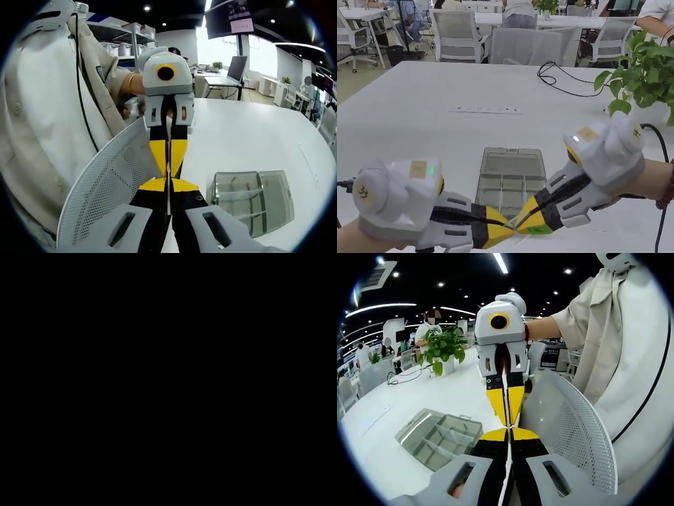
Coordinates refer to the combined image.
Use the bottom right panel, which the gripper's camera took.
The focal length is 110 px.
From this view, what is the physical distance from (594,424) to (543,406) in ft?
0.535

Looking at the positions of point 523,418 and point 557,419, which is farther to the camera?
point 523,418

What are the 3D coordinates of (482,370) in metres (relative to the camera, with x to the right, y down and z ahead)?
(-0.037, -0.012, 0.154)

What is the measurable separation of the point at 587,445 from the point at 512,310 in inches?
8.41

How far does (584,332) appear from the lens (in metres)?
0.243

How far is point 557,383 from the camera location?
0.252m

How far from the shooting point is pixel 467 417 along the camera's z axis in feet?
1.056

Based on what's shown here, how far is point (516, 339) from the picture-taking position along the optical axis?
0.168 m

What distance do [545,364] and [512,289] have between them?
11.434 ft

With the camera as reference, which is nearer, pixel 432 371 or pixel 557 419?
pixel 557 419

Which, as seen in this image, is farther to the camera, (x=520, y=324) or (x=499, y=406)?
(x=520, y=324)

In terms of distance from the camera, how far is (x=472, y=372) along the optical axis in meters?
0.693

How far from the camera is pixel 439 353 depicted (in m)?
0.565

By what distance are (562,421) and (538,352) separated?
109.8cm

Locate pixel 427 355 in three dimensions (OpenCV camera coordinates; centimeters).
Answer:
(-49.6, -14.2, 54.2)

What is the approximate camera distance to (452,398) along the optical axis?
41.4 centimetres

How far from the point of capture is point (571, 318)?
246mm
